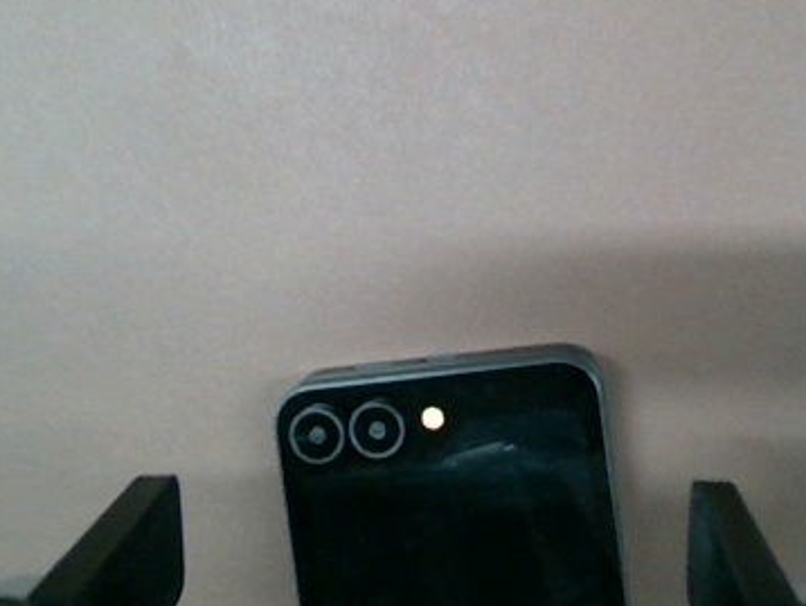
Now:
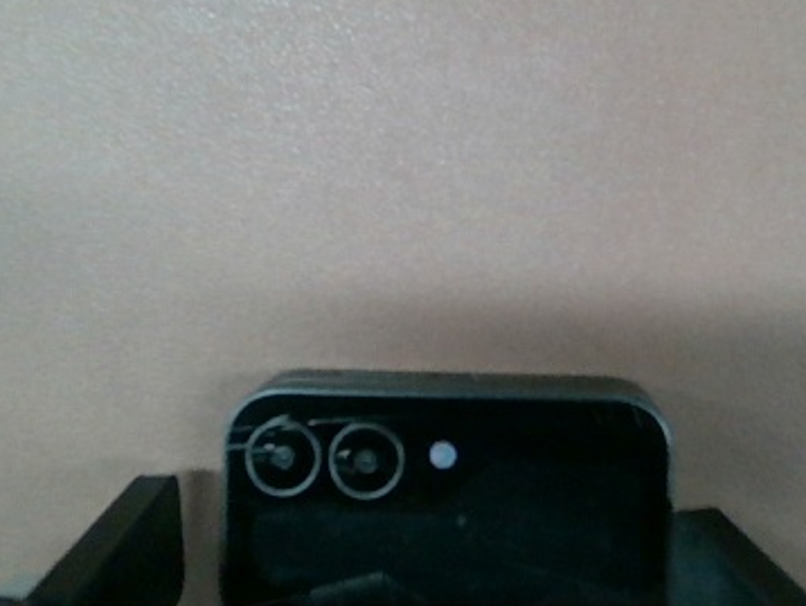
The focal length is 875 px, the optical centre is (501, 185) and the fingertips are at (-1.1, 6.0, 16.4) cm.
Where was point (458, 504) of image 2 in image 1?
[450, 453]
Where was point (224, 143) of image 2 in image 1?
[248, 149]
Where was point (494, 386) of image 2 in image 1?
[465, 362]
